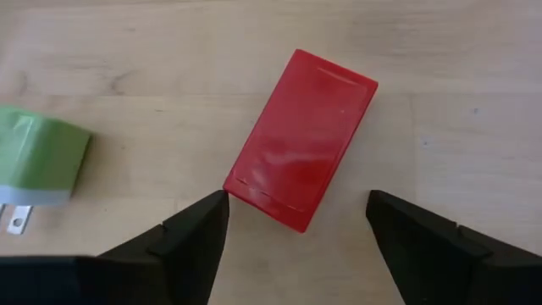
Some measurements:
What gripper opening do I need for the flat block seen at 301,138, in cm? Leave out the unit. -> 3.0
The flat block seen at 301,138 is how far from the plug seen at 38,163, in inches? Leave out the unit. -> 3.8
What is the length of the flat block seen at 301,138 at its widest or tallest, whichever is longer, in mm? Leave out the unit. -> 54
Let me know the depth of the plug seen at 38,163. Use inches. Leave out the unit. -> 3.9
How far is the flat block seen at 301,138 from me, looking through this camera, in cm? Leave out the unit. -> 8.8
